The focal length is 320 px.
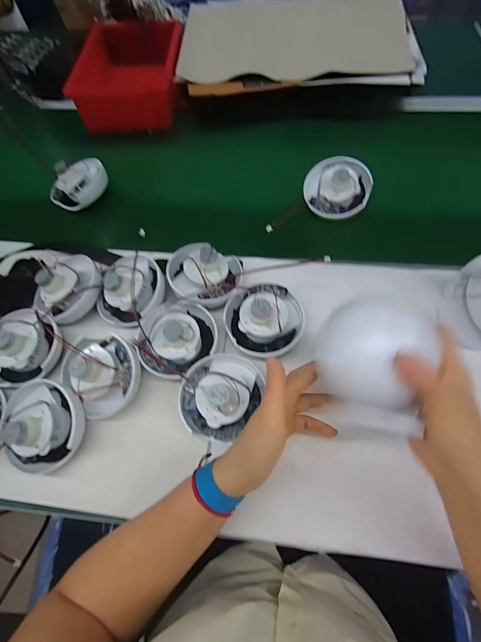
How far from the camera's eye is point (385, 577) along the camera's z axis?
44.1cm

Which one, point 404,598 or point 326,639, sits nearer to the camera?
point 326,639

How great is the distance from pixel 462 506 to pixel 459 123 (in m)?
0.762

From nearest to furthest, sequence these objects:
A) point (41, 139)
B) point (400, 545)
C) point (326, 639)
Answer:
point (326, 639)
point (400, 545)
point (41, 139)

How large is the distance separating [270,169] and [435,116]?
368 millimetres

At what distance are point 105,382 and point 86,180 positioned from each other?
1.235ft

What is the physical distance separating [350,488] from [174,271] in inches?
14.95

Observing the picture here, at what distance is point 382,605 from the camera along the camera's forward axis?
0.429m

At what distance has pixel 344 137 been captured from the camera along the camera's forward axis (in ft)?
2.485

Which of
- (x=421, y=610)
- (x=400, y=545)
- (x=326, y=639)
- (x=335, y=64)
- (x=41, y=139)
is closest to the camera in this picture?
(x=326, y=639)

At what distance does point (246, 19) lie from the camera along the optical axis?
0.647 meters

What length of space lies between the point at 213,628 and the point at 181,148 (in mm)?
771

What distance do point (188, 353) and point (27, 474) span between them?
9.14 inches

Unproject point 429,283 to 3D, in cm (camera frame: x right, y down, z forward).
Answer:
(27.8, -5.5, 46.9)

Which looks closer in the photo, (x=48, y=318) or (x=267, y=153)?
(x=48, y=318)

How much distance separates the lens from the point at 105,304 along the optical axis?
473mm

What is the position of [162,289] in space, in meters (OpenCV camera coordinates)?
(-0.110, -0.044, 0.450)

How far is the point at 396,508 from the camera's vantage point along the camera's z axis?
0.376 meters

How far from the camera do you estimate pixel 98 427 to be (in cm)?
40.3

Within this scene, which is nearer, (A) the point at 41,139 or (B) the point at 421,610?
(B) the point at 421,610

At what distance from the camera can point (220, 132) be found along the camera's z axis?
72.6 centimetres

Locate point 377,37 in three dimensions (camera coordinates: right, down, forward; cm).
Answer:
(28.3, -58.5, 65.9)

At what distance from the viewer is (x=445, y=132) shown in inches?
27.46
